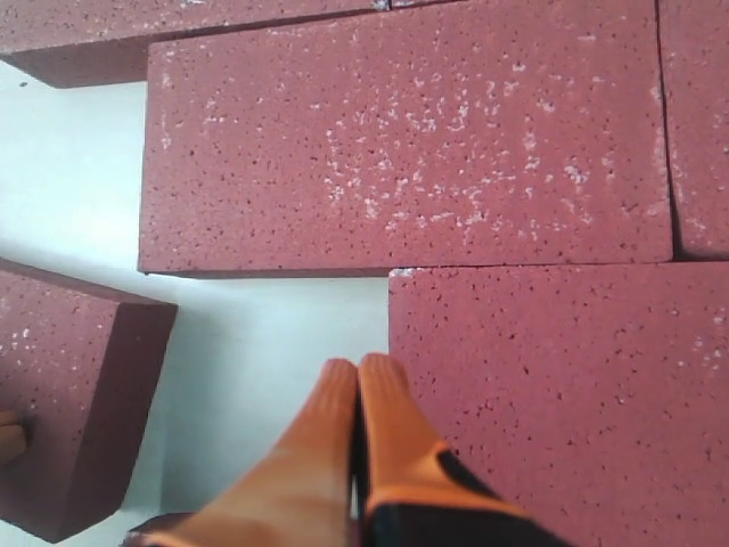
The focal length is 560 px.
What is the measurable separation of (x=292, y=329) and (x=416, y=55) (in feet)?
0.50

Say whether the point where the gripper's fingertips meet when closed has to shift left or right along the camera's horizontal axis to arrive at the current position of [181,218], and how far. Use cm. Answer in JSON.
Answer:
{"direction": "left", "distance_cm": 8.8}

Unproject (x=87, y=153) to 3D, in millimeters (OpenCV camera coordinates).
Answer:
(-167, -58, 343)

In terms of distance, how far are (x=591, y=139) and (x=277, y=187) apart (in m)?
0.14

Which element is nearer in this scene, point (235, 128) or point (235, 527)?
point (235, 527)

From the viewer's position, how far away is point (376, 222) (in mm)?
248

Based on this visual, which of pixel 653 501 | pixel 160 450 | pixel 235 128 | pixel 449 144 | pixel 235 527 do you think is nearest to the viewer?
pixel 235 527

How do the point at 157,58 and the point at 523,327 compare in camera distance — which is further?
the point at 157,58

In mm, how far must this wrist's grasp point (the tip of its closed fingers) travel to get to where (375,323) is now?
171

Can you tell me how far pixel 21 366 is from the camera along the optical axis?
0.29 meters

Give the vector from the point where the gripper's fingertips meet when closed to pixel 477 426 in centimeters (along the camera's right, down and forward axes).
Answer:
(4.6, 3.9, 10.5)

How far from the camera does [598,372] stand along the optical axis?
0.709 feet

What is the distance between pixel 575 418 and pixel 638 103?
126 mm

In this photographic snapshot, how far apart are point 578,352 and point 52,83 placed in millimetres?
335

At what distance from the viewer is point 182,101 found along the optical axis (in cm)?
28.3

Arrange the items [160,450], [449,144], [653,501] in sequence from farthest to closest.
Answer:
[160,450] → [449,144] → [653,501]

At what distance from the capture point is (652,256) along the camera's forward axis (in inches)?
8.53

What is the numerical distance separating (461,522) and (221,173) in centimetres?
23.3

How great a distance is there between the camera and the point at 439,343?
0.766ft

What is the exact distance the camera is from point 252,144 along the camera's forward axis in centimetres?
27.0

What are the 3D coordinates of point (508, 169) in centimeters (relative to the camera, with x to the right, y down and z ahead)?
(6.1, -3.3, 23.5)

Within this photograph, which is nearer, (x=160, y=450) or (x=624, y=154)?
(x=624, y=154)

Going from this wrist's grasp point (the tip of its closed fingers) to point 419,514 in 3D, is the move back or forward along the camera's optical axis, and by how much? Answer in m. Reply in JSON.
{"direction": "back", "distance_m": 0.055}

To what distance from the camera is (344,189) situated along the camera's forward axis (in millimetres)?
254

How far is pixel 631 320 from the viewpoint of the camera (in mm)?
215

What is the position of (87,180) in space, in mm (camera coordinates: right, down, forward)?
(-166, -41, 341)

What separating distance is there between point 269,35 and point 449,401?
19.0 centimetres
